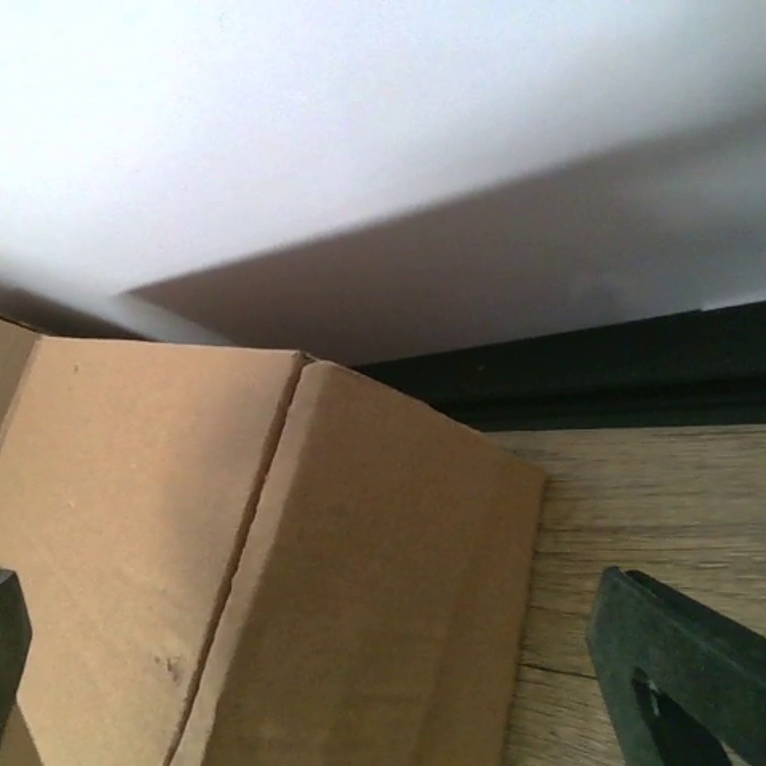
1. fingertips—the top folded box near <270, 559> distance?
~0.009 metres
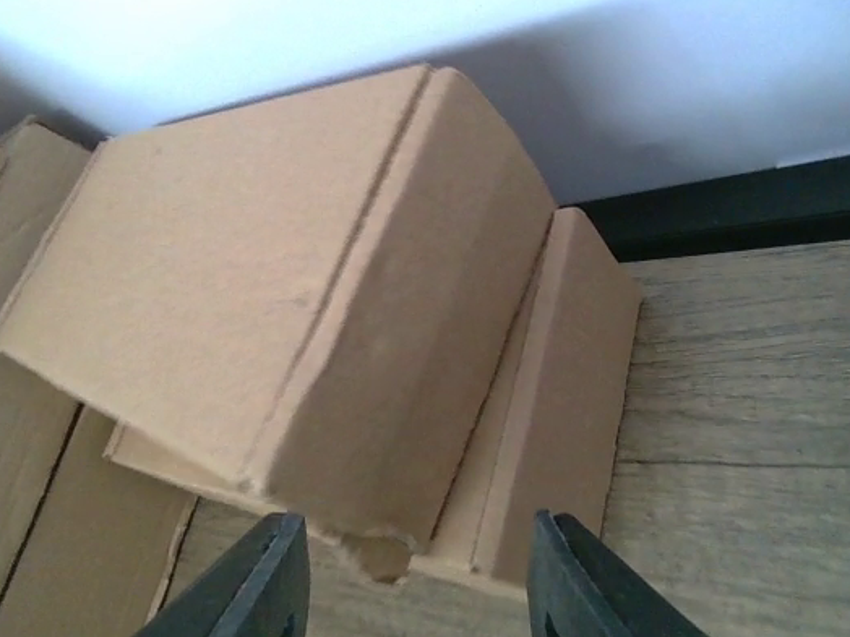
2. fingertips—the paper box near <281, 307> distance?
~0.055 metres
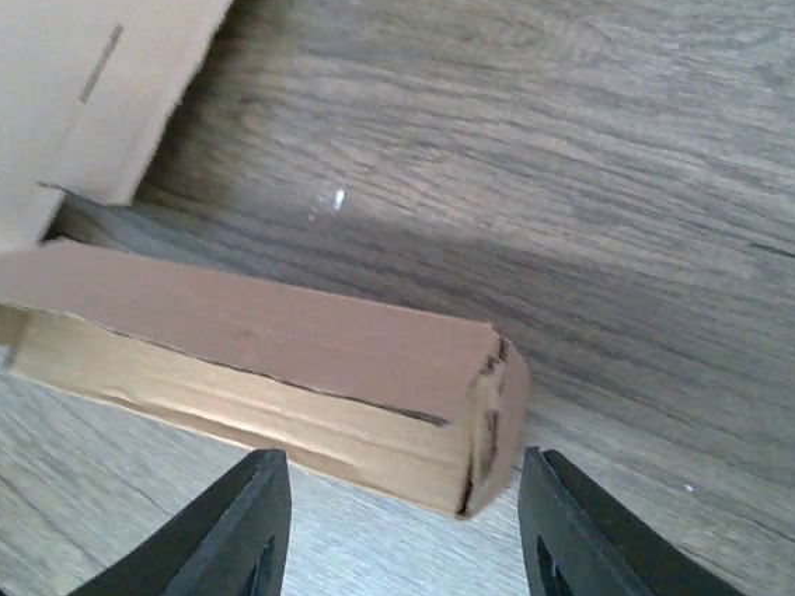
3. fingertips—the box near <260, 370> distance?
~0.047 metres
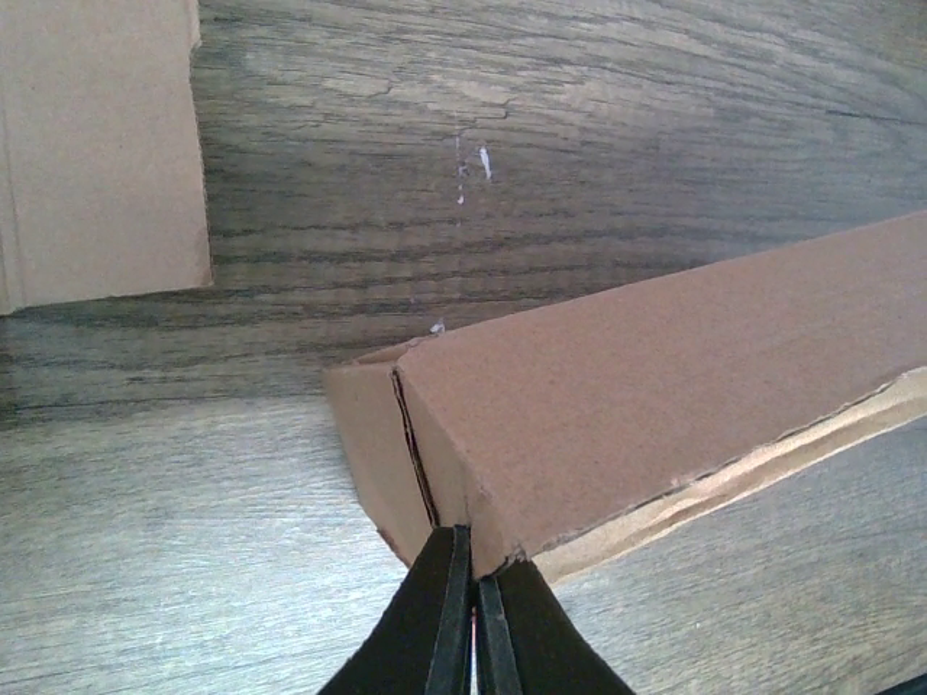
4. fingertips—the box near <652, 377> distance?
~0.048 metres
